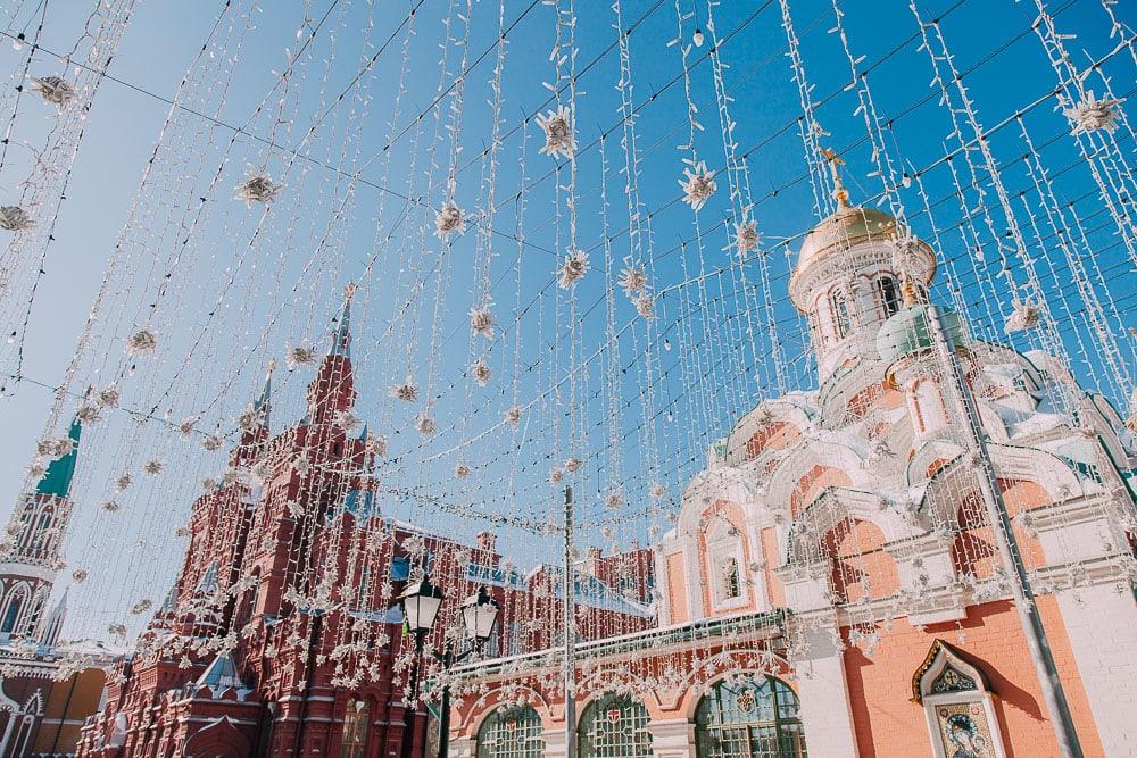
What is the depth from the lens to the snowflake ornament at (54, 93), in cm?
460.2
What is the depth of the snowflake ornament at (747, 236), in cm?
579.3
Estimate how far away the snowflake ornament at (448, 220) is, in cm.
577.3
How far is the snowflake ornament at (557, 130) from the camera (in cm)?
483.6
